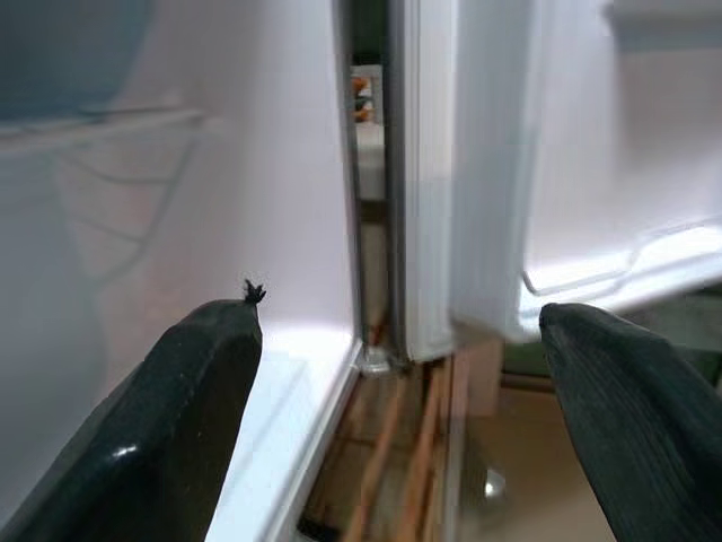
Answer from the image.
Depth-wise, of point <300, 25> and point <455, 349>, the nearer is point <300, 25>.
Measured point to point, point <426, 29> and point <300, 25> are 8 cm apart.
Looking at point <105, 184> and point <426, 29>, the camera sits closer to point <426, 29>.
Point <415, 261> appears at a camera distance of 36 cm.
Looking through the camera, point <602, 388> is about 8 cm away.
